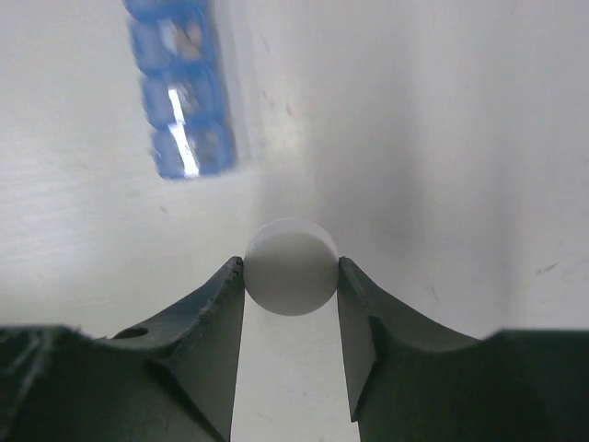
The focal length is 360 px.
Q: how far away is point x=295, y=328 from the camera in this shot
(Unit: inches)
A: It's about 9.2 in away.
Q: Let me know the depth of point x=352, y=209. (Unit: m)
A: 0.215 m from the camera.
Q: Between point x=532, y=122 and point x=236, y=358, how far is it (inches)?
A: About 7.8 in.
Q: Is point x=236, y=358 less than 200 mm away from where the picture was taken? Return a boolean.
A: True
